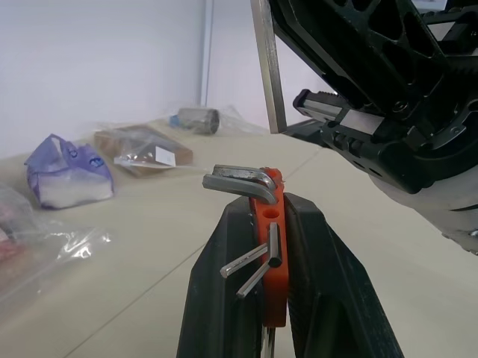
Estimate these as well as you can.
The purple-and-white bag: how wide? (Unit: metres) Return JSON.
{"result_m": 0.105}
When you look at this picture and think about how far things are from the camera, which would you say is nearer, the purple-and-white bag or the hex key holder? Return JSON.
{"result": "hex key holder"}
